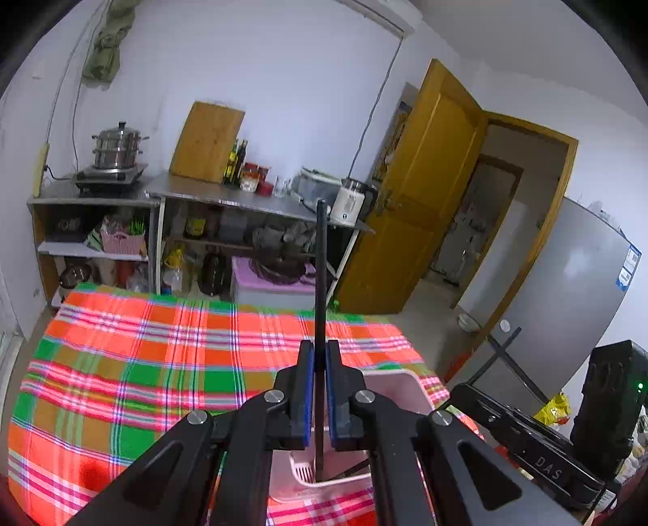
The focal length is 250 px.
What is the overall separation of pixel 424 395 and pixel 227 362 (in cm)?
27.7

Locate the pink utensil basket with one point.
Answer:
[398, 382]

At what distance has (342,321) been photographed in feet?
1.841

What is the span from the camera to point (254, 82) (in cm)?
103.0

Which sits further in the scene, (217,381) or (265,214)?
(265,214)

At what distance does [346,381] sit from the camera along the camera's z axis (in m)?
0.089

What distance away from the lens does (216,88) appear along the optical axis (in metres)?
0.967

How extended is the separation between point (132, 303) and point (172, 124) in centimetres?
120.7

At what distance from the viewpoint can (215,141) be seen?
1110 millimetres

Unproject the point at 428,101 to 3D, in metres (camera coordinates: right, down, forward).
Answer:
(0.657, -1.113, 1.119)

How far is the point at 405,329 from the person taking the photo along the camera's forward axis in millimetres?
2038

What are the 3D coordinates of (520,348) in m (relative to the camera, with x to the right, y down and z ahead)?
(0.890, 0.291, 0.819)

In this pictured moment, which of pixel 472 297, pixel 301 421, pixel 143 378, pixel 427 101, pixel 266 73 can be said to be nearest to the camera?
pixel 301 421

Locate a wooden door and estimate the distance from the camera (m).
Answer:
(417, 202), 1.544 m

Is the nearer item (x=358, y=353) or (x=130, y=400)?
(x=130, y=400)

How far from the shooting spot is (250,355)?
1.237 feet

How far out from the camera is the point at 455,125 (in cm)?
128.0

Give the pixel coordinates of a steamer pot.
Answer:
(118, 147)

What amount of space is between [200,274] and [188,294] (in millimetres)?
161

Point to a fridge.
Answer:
(575, 300)

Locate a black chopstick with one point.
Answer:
(321, 283)

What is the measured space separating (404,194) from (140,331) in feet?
5.084
